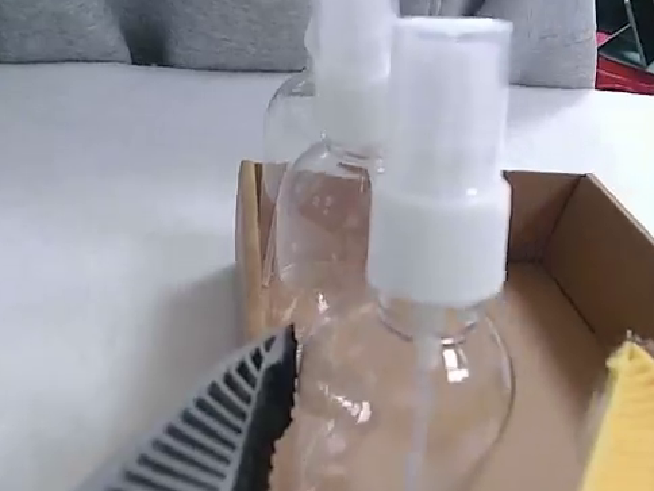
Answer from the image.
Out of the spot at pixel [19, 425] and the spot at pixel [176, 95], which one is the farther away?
the spot at pixel [176, 95]
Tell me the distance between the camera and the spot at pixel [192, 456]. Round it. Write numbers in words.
nine centimetres
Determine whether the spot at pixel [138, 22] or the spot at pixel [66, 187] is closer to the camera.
the spot at pixel [66, 187]
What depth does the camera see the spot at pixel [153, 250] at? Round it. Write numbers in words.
twenty-eight centimetres
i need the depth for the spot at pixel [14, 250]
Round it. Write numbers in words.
twenty-seven centimetres
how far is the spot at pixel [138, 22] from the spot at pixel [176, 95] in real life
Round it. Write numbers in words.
five centimetres
